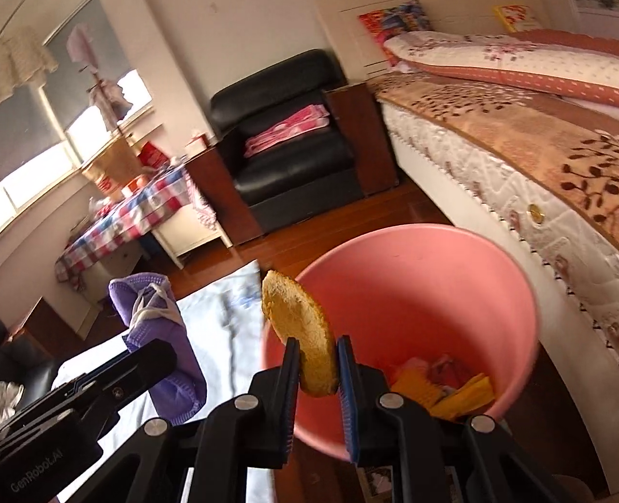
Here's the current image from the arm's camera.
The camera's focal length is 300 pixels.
Operator: From the camera's point of view, which is nearer: pixel (434, 488) or pixel (433, 204)?
(A) pixel (434, 488)
(B) pixel (433, 204)
Robot: (A)
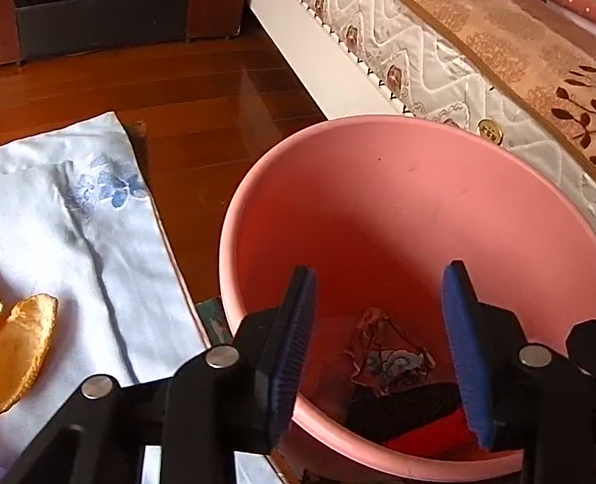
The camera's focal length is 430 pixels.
Operator: From the camera's point of view, which is nearer: pixel (287, 386) or pixel (476, 162)?
(A) pixel (476, 162)
(B) pixel (287, 386)
Robot: (B)
